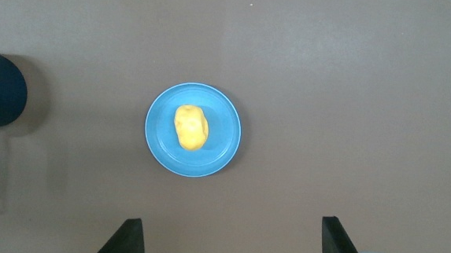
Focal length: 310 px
Question: What would you say the width of the plate is? (in centimetres) Just the number.
Answer: 20.1

Question: Kindly provide the distance between the plate at (228, 151) and the pot at (11, 91). (in centimetres) Just the number.
Answer: 44.1

